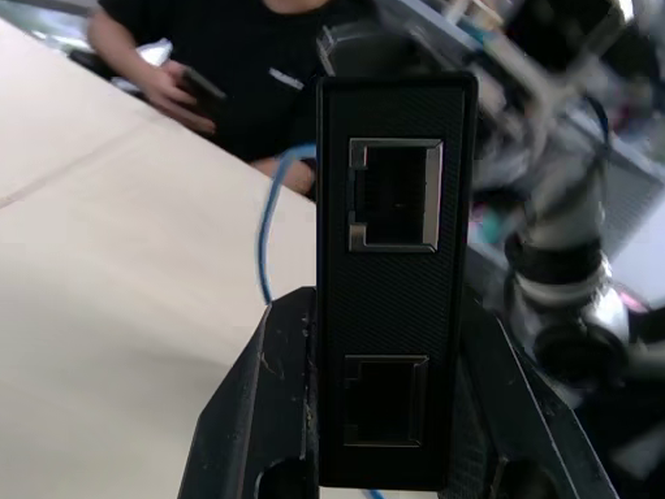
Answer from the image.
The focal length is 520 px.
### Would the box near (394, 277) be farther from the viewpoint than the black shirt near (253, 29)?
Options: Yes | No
No

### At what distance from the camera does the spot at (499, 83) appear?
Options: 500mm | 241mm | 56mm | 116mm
241mm

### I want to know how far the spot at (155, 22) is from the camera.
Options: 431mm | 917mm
917mm

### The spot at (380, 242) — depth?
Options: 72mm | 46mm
72mm

